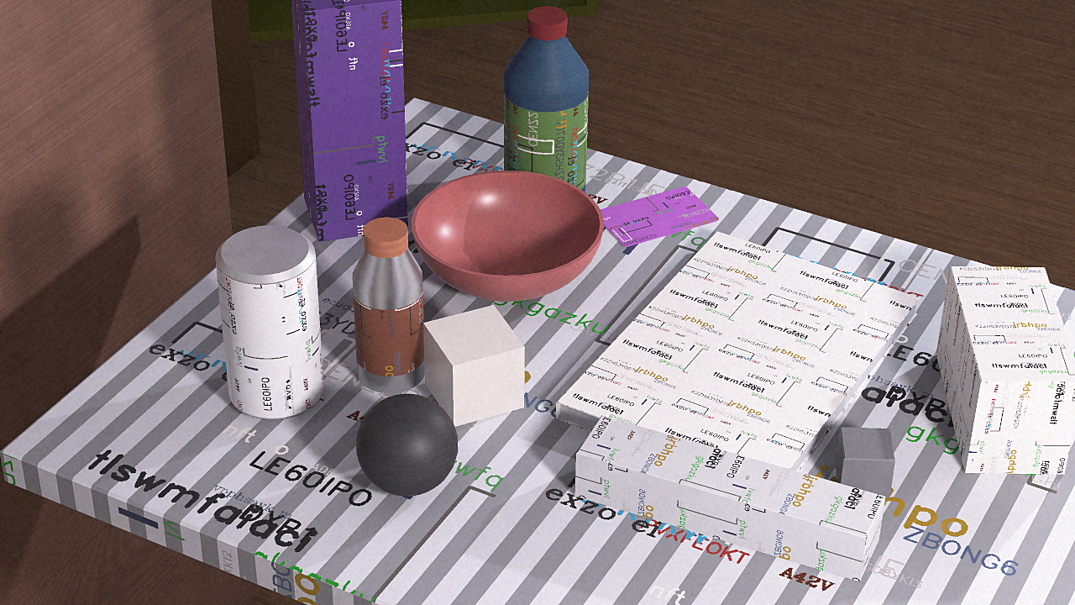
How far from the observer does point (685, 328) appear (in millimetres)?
1490

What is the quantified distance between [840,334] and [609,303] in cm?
17.3

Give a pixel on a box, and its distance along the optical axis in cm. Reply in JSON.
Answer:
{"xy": [730, 497], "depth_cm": 130.8}

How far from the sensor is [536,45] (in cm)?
156.6

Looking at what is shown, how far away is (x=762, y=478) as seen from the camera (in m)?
1.323

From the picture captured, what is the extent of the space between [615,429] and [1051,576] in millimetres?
293

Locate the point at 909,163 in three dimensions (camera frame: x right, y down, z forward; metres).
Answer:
(0.537, -0.200, 2.989)

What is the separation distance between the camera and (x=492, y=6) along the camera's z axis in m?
3.326

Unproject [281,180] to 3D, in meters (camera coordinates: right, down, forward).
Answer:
(-0.362, -0.173, 2.935)

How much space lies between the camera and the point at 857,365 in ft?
4.780

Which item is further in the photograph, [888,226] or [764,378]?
[888,226]

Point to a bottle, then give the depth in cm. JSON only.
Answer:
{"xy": [547, 102], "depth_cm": 157.1}

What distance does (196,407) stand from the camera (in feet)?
4.710

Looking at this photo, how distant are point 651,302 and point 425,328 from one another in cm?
18.4

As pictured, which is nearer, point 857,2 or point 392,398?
point 392,398

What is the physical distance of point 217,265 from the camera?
4.488 ft

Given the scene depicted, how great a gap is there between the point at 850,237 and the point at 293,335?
0.472 metres

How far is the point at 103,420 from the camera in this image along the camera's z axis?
4.668 ft

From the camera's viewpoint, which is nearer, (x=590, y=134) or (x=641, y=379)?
(x=641, y=379)
